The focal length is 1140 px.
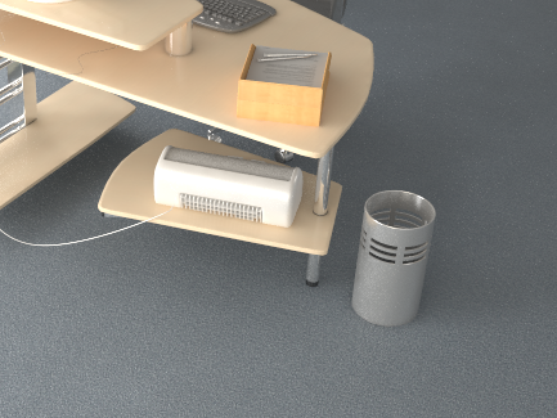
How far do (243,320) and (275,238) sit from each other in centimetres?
30

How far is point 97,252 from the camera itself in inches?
149

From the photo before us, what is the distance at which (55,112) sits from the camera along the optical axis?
4.28 meters

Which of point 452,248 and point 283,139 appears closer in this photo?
point 283,139

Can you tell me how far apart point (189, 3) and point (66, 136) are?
989 millimetres

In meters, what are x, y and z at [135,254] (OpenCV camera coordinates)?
(-0.48, 0.15, 3.80)

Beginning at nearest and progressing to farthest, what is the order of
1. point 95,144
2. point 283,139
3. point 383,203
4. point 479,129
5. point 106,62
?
point 283,139 → point 106,62 → point 383,203 → point 95,144 → point 479,129

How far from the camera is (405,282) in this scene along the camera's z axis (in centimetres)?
350

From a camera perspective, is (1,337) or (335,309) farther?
(335,309)

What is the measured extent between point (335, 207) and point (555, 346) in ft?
2.55

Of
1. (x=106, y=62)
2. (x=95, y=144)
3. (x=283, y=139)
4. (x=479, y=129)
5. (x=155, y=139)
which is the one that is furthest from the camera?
(x=479, y=129)

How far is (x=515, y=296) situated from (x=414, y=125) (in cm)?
109

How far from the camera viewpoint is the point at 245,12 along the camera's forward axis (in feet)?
12.0

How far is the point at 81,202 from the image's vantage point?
13.2 feet

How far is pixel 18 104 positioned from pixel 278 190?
1247mm

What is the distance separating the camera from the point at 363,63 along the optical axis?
3.45 meters

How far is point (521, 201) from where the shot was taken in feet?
13.9

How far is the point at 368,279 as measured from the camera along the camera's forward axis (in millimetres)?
3530

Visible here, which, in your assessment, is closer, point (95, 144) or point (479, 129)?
point (95, 144)

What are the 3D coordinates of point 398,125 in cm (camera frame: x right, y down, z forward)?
(47, -33, 464)

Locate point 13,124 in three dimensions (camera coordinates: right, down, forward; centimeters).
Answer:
(-98, -32, 416)

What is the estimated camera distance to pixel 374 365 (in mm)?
3436

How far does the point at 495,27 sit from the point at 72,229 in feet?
8.18
